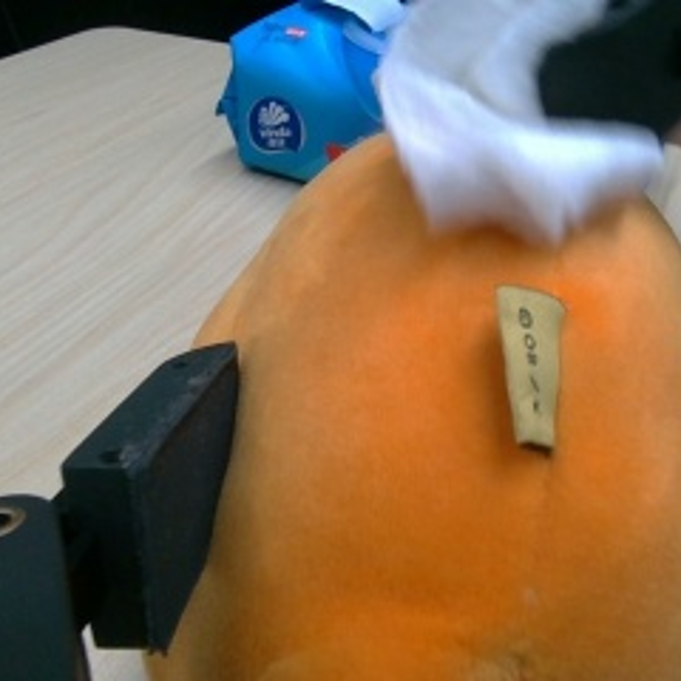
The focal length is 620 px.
Measured end to end, the small tan tag at <532, 367> is approximately 19 millimeters.
From the lens, the white wipe at <512, 129> is about 81 millimeters away.
